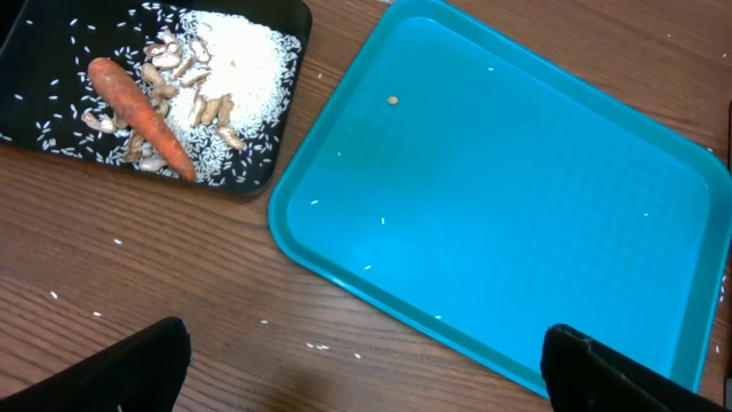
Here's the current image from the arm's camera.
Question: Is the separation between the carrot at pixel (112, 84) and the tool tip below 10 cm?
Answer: No.

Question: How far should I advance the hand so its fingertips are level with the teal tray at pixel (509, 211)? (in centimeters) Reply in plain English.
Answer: Roughly 24.5 cm ahead of the tips.

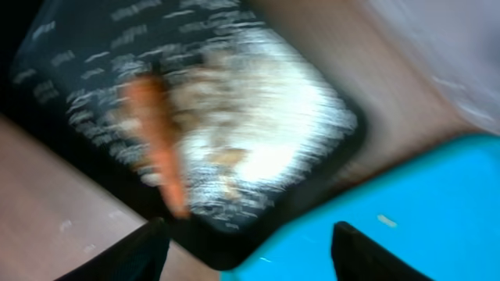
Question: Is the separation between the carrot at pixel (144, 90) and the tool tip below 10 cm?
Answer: No.

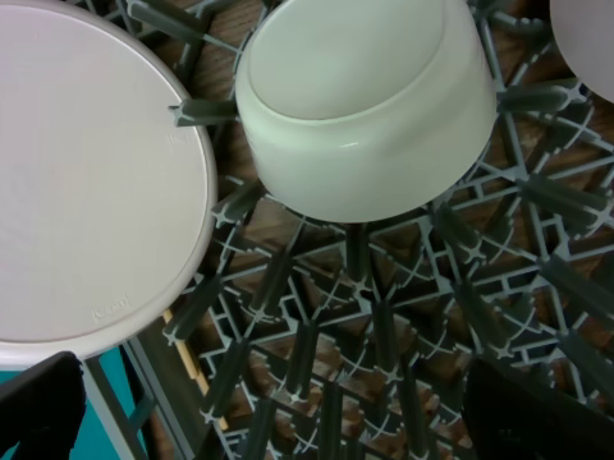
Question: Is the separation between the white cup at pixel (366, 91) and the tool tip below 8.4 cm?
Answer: No.

